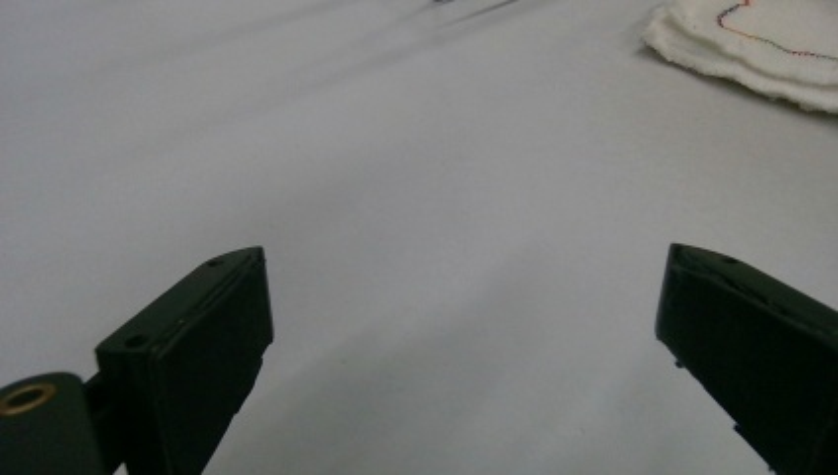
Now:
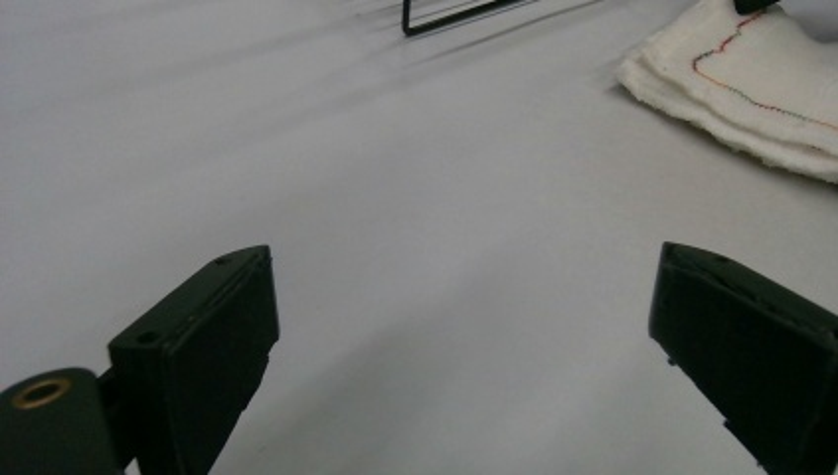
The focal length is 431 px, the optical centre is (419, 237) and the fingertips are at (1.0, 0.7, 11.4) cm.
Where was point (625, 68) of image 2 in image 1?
[653, 29]
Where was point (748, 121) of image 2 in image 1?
[785, 71]
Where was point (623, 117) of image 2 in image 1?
[655, 79]
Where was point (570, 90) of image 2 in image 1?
[599, 53]
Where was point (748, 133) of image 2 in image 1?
[785, 82]
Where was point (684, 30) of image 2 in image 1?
out of view
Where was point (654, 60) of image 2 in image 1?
[683, 19]
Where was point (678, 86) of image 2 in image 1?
[711, 43]
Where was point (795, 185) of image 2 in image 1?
[833, 124]
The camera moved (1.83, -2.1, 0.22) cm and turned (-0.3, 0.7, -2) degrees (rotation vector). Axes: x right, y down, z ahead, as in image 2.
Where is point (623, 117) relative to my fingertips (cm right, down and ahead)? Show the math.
Same point in image 1: (655, 79)
Lens distortion: small
Without the rotation = (655, 79) rotated by (0.3, -0.7, 2) degrees = (654, 86)
Shift in x = 654 − 623 = 31 px
Pixels from centre = 654 − 419 = 235 px
Depth = (focal length × move right − pixels from centre × move ahead) / shift = (431 × 1.83 − 235 × 0.22) / 31 = (788.73 − 51.7) / 31 = 737.03 / 31 = 23.8 cm
Right of the camera ≈ 11.4 cm
Down from the camera ≈ -6.7 cm
From the fingertips = (right, down, depth) − fingertips = (11.4, -6.7, 23.8) − (1.0, 0.7, 11.4) = (10.4, -7.4, 12.4) cm
Would closing now pinch that exact spot? no
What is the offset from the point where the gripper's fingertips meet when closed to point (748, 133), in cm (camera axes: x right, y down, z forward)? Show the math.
Same point in image 1: (785, 82)
Lens distortion: small
Without the rotation = (785, 82) rotated by (0.3, -0.7, 2) degrees = (782, 94)
Shift in y = 94 − 133 = -39 px
Pixels from centre = 94 − 237 = -143 px
Depth = (focal length × move down − pixels from centre × move ahead) / shift = (431 × (-2.1) − (-143) × 0.22) / (-39) = (-905.1 − (-31.46)) / (-39) = -873.64 / (-39) = 22.4 cm
Right of the camera ≈ 17.3 cm
Down from the camera ≈ -5.5 cm
From the fingertips = (right, down, depth) − fingertips = (17.3, -5.5, 22.4) − (1.0, 0.7, 11.4) = (16.3, -6.2, 11.0) cm
Would closing now pinch that exact spot? no
